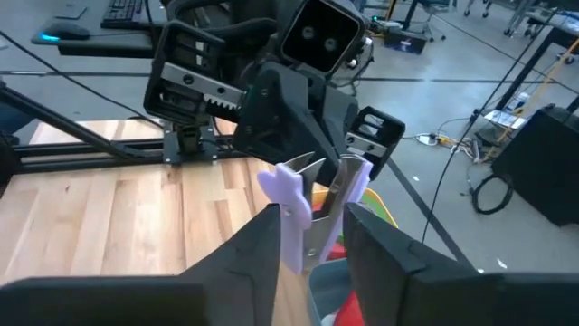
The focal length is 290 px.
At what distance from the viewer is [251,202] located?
2.155 ft

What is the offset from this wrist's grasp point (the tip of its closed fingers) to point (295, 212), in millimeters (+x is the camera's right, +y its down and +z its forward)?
(-7, 1, 14)

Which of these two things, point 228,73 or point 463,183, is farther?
point 463,183

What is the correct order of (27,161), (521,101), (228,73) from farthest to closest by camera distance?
(521,101) > (27,161) > (228,73)

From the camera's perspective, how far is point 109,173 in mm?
652

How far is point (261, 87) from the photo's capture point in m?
0.172

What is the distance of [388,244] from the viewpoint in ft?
0.240

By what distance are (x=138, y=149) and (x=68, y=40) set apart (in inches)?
22.63

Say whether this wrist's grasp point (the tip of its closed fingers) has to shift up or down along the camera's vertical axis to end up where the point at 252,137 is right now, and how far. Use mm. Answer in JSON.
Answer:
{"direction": "up", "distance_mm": 36}

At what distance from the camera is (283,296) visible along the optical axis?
51.4 centimetres

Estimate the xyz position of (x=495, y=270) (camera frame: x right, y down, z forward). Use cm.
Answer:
(118.2, 59.6, 164.6)

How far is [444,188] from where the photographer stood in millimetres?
2103

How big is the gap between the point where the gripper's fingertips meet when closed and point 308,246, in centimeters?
2.4

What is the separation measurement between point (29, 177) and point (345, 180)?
744 mm

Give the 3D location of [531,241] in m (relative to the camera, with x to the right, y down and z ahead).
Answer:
(1.558, 0.485, 1.848)

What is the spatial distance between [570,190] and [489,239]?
25.35 inches

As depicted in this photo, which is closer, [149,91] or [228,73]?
[149,91]

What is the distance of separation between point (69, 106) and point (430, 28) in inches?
207.57

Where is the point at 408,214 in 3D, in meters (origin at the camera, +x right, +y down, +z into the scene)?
(0.773, 0.312, 1.862)

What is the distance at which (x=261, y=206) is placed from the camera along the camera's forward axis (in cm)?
65.3

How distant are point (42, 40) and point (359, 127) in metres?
1.132

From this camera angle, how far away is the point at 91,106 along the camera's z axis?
7.148ft

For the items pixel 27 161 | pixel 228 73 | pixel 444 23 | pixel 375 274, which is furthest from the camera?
pixel 444 23

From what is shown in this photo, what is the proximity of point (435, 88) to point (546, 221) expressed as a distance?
1854mm

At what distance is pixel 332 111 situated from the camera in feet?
0.601

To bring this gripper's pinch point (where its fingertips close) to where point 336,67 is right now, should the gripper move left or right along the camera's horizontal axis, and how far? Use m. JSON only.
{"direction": "right", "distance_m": 0.025}

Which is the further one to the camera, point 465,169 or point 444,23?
point 444,23
